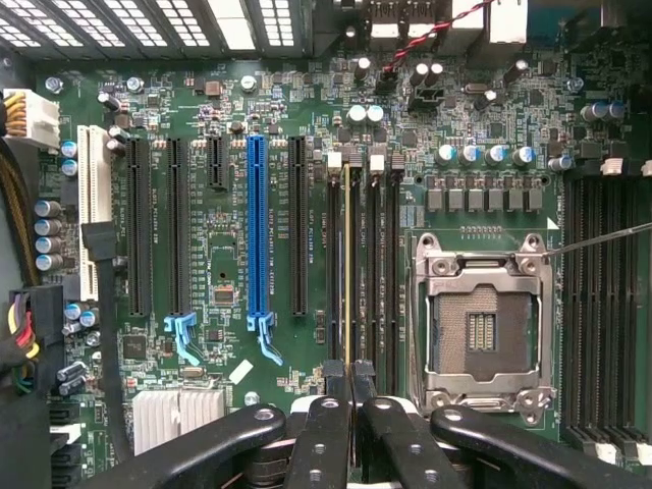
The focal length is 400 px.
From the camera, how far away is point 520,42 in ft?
0.595

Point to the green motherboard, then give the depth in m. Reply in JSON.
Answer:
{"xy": [219, 254], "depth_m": 0.211}

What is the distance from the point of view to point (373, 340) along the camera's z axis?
0.691ft

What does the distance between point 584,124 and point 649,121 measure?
0.117ft

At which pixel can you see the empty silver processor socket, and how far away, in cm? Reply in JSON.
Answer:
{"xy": [484, 321], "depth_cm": 21.2}

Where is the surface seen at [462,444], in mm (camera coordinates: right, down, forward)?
(32, 46, 94)

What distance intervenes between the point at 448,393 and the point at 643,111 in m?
0.183

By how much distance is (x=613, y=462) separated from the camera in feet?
0.648

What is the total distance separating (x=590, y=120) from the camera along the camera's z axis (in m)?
0.209

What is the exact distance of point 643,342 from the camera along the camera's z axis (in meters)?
0.214

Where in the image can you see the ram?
(346,266)

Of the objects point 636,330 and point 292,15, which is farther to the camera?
point 636,330

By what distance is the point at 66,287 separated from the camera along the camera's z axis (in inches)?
8.17

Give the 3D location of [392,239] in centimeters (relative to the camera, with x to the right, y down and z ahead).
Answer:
(3.5, -0.5, 21.0)

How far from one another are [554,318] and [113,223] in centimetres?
23.3

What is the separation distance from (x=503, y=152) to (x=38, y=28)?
227 mm

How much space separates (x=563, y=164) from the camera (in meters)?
0.204

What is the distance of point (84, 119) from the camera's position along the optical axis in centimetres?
20.8

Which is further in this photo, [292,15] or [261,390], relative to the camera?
[261,390]
